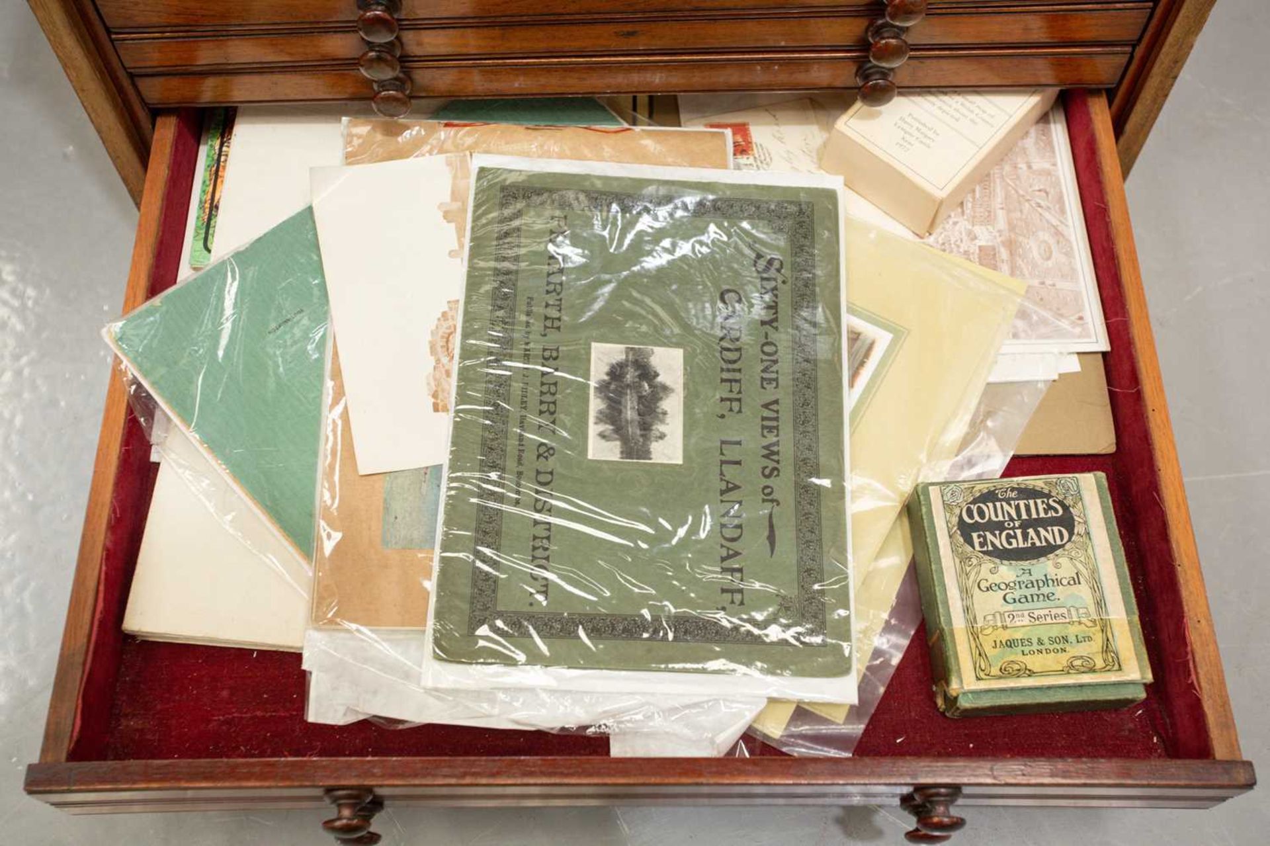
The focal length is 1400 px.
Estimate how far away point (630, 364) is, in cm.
68.3
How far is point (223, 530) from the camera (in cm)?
68.2
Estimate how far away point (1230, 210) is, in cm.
88.9
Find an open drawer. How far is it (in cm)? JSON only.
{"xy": [356, 767], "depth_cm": 61.1}
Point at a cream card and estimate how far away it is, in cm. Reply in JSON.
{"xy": [393, 303], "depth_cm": 69.8}
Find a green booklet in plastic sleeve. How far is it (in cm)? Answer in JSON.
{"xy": [651, 423], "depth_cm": 67.6}
